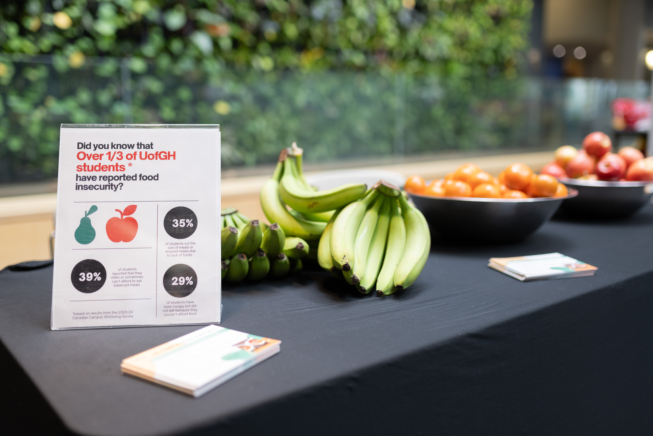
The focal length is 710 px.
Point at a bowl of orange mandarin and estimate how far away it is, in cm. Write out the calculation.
Location: (488, 202)
Endpoints: (415, 204), (577, 195)
Apparent size = √((577 - 415)² + (204 - 195)²) = 162 px
Real size ≈ 31.6 cm
Depth = focal length × real size / apparent size = 710 × 31.6 / 162 = 138.5 cm
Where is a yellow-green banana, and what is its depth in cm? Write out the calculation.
Location: (392, 252)
Endpoints: (384, 295), (396, 199)
Apparent size = √((396 - 384)² + (295 - 199)²) = 97 px
Real size ≈ 15.5 cm
Depth = focal length × real size / apparent size = 710 × 15.5 / 97 = 113.5 cm
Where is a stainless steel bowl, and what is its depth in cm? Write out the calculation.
Location: (487, 217)
Endpoints: (424, 217), (577, 193)
Apparent size = √((577 - 424)² + (217 - 193)²) = 155 px
Real size ≈ 29.8 cm
Depth = focal length × real size / apparent size = 710 × 29.8 / 155 = 136.5 cm
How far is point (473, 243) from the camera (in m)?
1.43
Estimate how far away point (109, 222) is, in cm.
100.3
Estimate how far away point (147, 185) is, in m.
1.02
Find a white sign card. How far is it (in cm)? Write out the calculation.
Location: (137, 226)
Endpoints: (125, 326), (147, 126)
Apparent size = √((147 - 125)² + (326 - 126)²) = 201 px
Real size ≈ 28.7 cm
Depth = focal length × real size / apparent size = 710 × 28.7 / 201 = 101.4 cm
